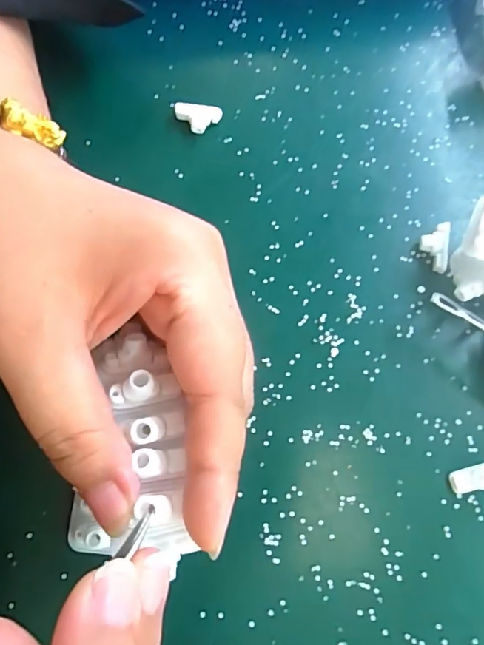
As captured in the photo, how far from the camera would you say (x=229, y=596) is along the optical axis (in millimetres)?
181

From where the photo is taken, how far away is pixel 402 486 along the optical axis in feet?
0.622

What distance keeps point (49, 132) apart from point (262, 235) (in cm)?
9.9

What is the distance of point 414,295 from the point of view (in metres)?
0.211

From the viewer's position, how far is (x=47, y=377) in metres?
0.121

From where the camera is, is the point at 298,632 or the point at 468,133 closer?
the point at 298,632

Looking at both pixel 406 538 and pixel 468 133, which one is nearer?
pixel 406 538

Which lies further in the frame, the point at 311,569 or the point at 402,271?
the point at 402,271

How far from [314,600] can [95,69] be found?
272mm

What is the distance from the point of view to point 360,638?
17.6cm

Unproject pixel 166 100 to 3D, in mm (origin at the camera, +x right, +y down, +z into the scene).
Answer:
(-39, -116, 243)

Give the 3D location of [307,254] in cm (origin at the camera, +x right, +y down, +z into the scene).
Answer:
(3.1, -3.2, 21.8)

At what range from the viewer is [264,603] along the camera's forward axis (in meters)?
0.180

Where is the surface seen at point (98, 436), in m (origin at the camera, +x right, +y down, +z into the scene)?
(-0.038, 0.030, 0.125)

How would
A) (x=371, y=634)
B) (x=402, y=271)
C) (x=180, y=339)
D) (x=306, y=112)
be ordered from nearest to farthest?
(x=180, y=339), (x=371, y=634), (x=402, y=271), (x=306, y=112)

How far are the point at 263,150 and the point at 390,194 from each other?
0.066 metres

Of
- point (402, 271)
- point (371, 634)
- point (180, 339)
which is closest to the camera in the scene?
point (180, 339)

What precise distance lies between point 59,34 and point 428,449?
0.273m

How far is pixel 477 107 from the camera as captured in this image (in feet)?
0.777

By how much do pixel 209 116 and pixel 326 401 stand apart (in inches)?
5.88

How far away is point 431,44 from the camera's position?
249 millimetres

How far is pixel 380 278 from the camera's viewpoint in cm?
21.4

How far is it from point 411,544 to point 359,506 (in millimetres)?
24
